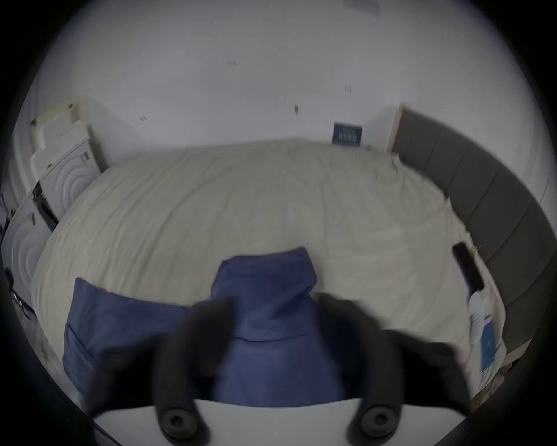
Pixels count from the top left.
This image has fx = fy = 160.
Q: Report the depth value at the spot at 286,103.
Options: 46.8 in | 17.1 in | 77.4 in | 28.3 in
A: 28.3 in
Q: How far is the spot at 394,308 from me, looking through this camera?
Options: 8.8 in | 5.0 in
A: 8.8 in
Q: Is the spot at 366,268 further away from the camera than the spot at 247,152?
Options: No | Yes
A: No
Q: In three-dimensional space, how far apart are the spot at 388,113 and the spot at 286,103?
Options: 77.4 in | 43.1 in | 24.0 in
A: 24.0 in
